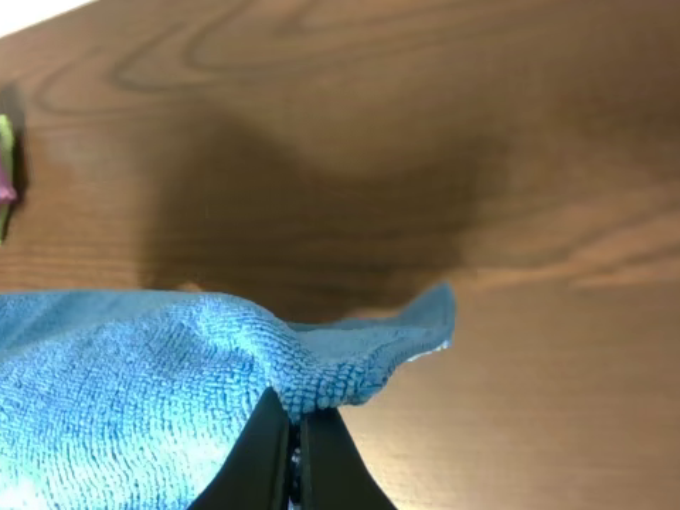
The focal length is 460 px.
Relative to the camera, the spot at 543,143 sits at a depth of 33 centimetres.
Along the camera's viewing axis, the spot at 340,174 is 37 centimetres out.
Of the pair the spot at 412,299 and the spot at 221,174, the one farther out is the spot at 221,174.
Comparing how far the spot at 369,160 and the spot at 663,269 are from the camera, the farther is the spot at 369,160.
